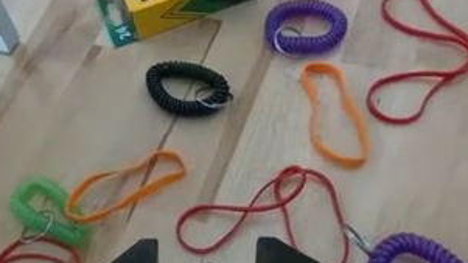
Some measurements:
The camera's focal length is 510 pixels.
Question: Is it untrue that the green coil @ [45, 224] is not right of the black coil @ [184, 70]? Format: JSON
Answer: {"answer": "no"}

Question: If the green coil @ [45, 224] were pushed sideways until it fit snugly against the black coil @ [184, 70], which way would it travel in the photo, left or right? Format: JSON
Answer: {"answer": "right"}

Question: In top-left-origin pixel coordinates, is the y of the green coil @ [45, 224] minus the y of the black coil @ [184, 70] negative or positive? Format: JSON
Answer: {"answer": "positive"}

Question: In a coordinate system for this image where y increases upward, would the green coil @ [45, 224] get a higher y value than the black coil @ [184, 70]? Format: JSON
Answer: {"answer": "no"}

